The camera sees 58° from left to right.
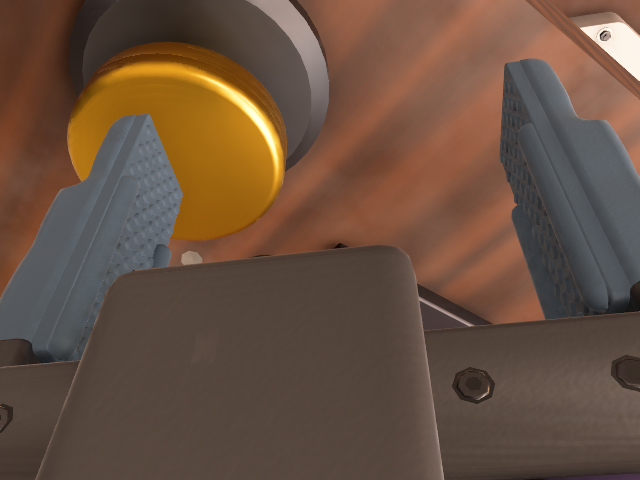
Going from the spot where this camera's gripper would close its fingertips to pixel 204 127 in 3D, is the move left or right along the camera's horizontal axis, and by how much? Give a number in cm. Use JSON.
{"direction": "left", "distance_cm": 3.9}

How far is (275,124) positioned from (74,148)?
68 mm

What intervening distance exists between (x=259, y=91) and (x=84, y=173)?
68 mm

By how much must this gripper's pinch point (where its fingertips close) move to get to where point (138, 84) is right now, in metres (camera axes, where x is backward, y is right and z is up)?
(-0.022, -0.058, 0.019)

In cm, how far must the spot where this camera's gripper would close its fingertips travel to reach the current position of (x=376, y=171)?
12.0

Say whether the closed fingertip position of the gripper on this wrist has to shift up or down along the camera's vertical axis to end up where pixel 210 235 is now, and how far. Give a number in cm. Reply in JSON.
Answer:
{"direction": "down", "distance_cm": 2.7}

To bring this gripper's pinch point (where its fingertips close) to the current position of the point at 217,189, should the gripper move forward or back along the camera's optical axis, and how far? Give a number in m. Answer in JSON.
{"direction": "forward", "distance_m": 0.049}

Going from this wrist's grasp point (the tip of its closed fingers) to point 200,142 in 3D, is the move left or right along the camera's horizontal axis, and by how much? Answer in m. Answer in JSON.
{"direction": "left", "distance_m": 0.042}

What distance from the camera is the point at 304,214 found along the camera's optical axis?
0.958ft

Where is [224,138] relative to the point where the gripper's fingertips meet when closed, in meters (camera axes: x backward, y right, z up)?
(-0.035, -0.033, 0.005)

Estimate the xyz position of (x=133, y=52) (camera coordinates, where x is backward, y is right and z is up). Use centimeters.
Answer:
(-18.3, -5.9, 5.9)

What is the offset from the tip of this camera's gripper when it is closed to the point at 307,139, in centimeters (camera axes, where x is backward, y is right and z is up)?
(-9.2, -0.8, 1.4)

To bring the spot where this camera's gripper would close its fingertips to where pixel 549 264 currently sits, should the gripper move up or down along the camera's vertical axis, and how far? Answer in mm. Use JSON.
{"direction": "down", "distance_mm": 33}

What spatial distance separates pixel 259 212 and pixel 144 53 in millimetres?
66

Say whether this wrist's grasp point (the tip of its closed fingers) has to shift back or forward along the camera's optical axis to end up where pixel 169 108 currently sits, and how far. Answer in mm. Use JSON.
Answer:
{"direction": "forward", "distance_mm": 27}

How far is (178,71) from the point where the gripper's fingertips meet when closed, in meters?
0.054

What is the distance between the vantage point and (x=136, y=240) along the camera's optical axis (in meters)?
0.135

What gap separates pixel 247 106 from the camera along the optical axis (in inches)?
7.20

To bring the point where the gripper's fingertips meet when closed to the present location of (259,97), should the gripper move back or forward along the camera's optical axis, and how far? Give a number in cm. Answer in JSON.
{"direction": "forward", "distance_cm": 3.3}

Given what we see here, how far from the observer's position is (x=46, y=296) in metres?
0.105
